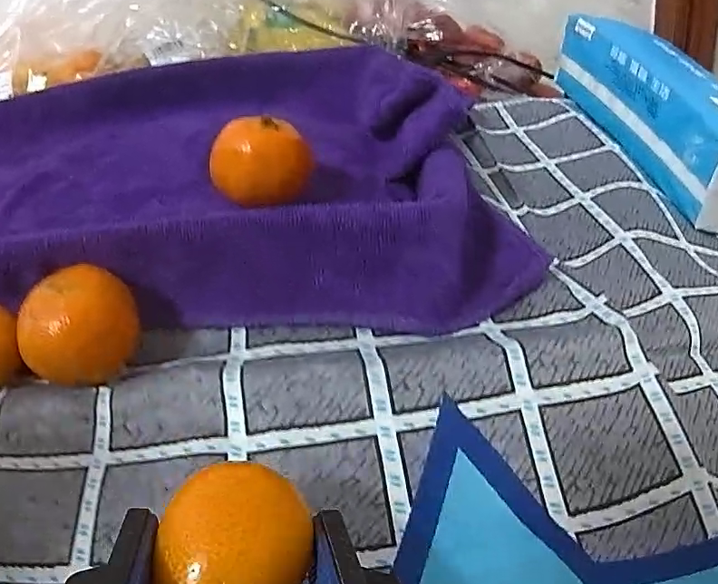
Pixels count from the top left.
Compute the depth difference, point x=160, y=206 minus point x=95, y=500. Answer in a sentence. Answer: Relative to the camera, point x=160, y=206 is deeper than point x=95, y=500 by 4.5 inches.
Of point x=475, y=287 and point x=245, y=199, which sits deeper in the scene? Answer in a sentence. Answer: Of the two, point x=475, y=287 and point x=245, y=199, the farther is point x=245, y=199.
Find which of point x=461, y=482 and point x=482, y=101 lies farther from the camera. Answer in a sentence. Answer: When point x=461, y=482 and point x=482, y=101 are compared by camera distance, the farther is point x=482, y=101.
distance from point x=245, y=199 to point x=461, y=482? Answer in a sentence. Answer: The vector from point x=245, y=199 to point x=461, y=482 has a length of 5.6 inches.
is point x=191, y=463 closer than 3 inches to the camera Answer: no
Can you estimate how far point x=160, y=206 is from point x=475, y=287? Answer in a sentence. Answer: The real-world distance between point x=475, y=287 and point x=160, y=206 is approximately 5.8 inches.
